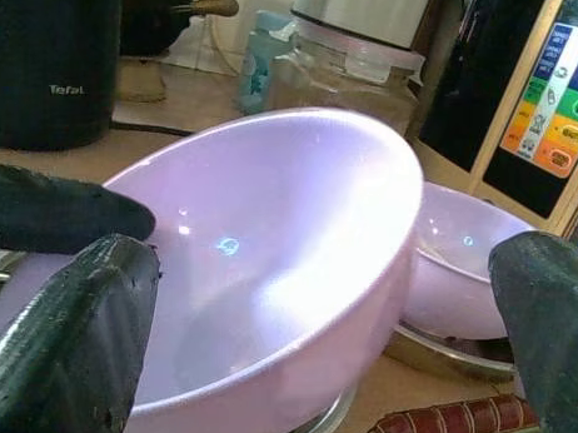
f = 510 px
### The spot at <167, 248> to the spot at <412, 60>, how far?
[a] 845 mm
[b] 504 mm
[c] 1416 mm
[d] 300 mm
[d] 300 mm

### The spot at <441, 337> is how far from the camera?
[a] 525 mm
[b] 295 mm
[b] 295 mm

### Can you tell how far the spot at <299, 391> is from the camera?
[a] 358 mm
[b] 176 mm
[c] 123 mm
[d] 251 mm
[c] 123 mm

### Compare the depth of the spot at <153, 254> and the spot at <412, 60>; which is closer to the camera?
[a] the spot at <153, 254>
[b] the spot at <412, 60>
[a] the spot at <153, 254>

